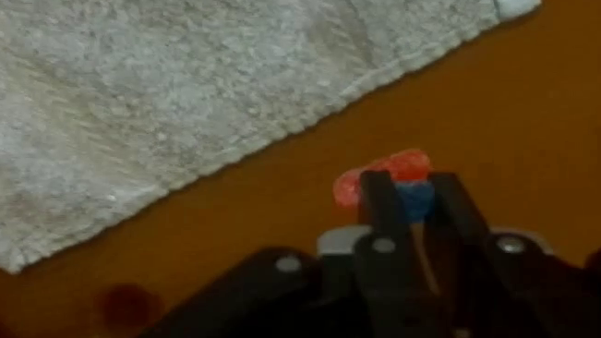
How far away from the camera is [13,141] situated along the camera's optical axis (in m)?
0.232

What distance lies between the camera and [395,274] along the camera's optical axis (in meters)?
0.118

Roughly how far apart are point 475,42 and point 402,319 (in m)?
0.157

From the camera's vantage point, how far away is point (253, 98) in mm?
232

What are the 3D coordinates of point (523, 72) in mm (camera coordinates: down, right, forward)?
(-35, 80, 242)

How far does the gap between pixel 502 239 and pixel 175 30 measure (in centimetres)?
13.2

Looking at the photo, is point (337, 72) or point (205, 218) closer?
point (337, 72)

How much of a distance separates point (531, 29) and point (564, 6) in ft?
0.043

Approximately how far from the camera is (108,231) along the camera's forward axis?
10.14 inches

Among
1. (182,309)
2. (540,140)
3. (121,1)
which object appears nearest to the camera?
(182,309)

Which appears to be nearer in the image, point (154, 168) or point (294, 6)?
point (294, 6)

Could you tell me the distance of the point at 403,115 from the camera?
0.246 meters

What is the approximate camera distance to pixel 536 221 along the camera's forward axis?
27.7 centimetres

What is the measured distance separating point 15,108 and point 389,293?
16.7 cm

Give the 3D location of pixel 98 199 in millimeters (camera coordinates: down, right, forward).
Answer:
(11, -74, 248)

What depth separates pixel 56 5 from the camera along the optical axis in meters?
0.209

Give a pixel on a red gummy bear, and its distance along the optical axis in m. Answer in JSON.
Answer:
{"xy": [405, 164], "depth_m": 0.182}

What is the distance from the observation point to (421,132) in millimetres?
251
